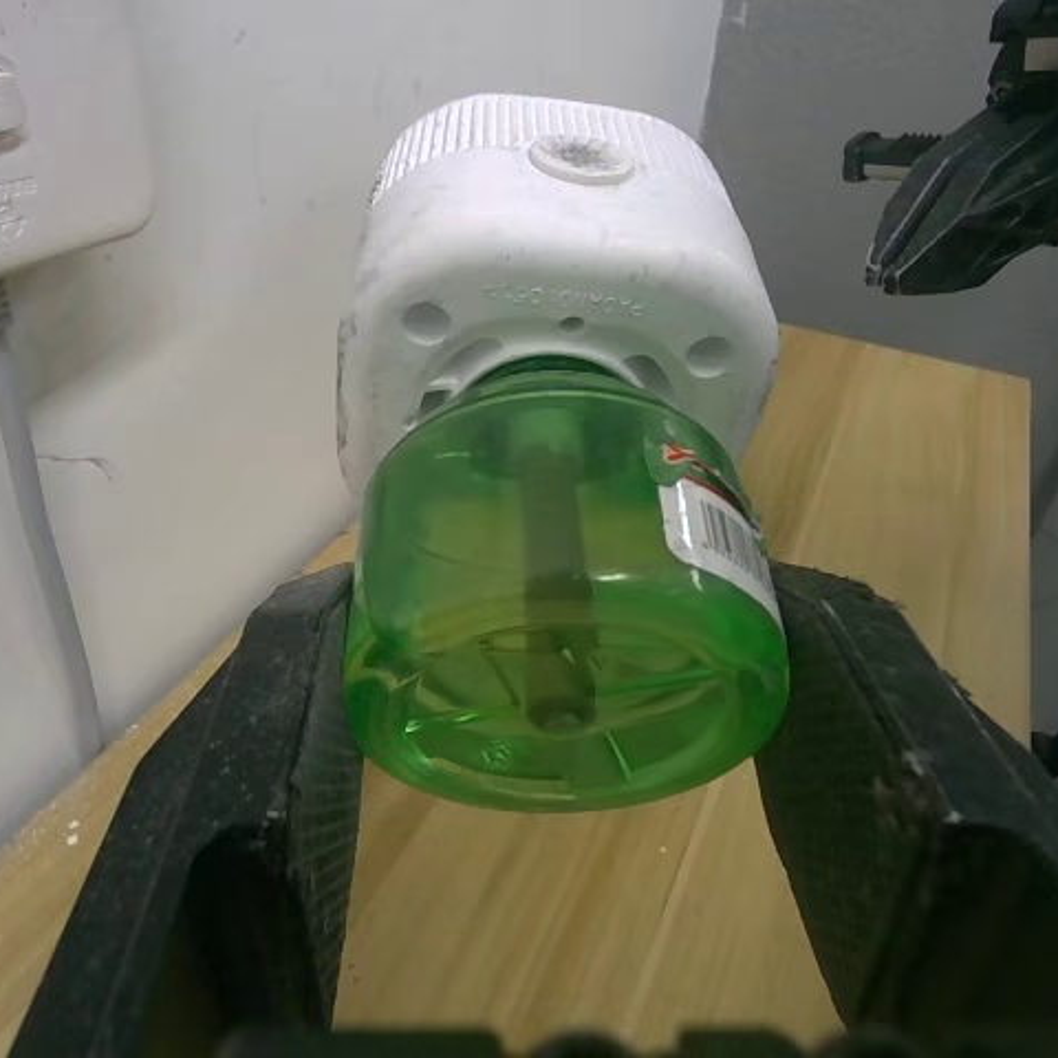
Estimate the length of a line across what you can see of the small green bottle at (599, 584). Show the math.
Real span: about 3.6 cm
Edges: (355, 584), (770, 584)
Apparent span = 770 - 355 = 415 px
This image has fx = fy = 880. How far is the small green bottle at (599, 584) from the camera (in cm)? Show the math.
Distance = focal length * real span / apparent span = 880 * 3.6 / 415 = 7.6 cm
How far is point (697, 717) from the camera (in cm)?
7.9
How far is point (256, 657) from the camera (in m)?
0.077
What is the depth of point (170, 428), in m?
0.301
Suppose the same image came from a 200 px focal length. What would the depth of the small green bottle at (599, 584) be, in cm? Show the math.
Distance = focal length * real span / apparent span = 200 * 3.6 / 415 = 1.7 cm
